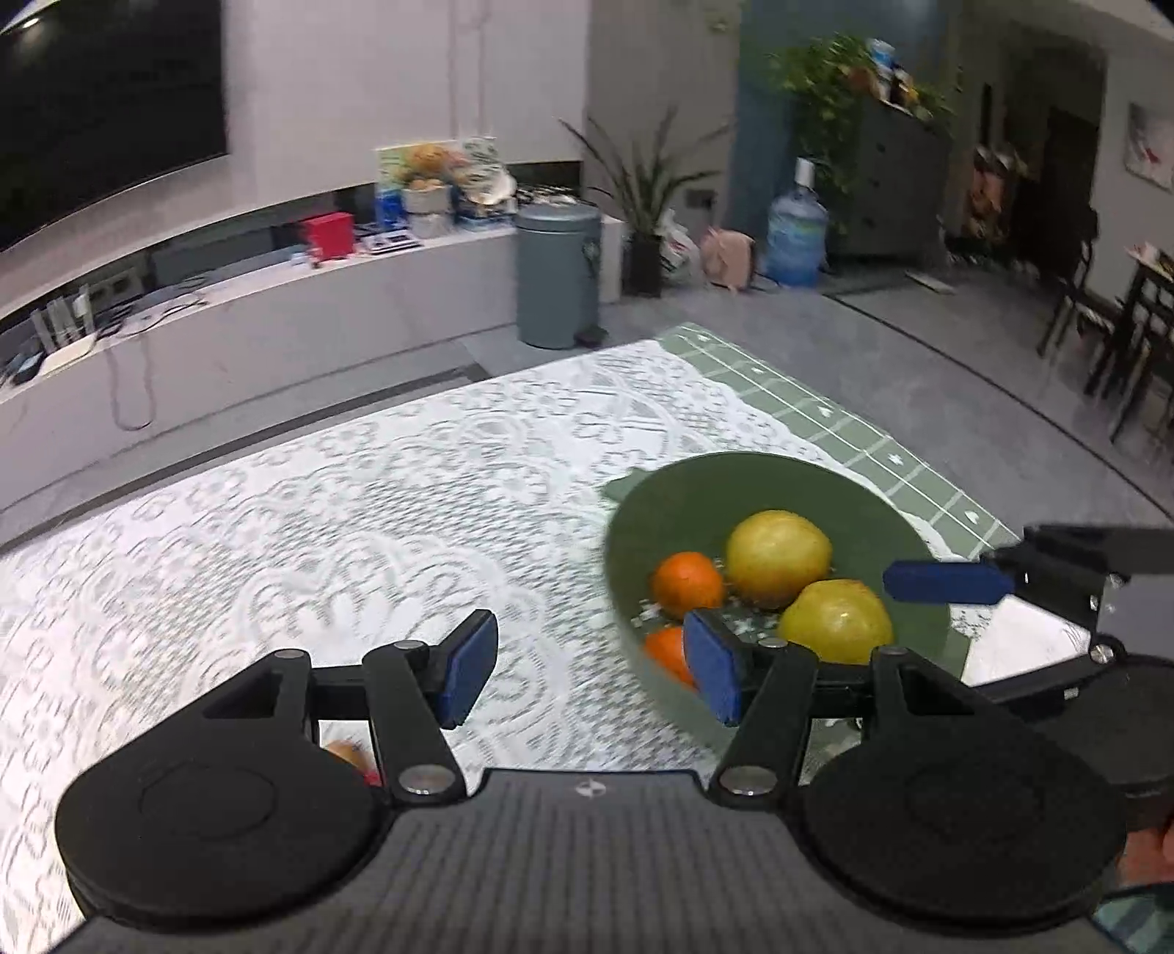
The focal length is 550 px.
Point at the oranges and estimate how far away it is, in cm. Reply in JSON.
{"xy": [687, 584], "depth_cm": 31.4}
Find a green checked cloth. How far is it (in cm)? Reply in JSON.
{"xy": [844, 426], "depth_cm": 53.4}
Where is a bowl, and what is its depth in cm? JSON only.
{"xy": [683, 507], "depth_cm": 34.1}
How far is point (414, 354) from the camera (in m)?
1.550
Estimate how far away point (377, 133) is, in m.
1.317
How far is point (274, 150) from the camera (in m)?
1.161
